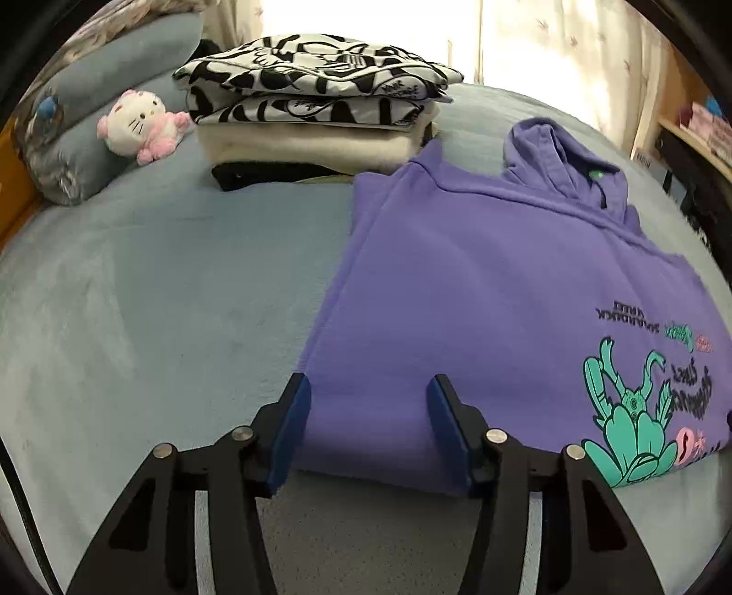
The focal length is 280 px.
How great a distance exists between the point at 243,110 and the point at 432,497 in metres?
0.346

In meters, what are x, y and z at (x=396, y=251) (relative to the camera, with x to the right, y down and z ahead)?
(0.018, -0.034, 0.158)

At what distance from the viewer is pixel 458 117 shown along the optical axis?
443mm

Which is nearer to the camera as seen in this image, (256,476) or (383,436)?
(256,476)

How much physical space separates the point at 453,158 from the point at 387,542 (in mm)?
399

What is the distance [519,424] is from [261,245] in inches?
8.39

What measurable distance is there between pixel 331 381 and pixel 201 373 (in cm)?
8.5

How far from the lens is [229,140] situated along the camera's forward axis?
250 mm

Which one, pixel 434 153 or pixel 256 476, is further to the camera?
pixel 434 153

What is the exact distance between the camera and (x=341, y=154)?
0.247 meters

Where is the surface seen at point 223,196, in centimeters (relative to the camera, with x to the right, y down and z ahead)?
(-16.3, -13.1, 27.6)

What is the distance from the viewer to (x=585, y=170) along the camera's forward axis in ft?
1.058

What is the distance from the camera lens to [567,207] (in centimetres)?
20.1

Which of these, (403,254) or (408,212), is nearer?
(403,254)

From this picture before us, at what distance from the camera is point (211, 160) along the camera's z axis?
27.8cm

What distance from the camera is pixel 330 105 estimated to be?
0.212m

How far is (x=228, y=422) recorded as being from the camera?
0.122 metres

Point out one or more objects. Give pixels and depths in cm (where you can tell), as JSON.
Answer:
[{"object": "light blue bed", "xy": [160, 298], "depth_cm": 17.8}, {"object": "blue pillow", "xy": [87, 105]}, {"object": "purple hoodie", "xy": [481, 275], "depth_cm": 15.2}]
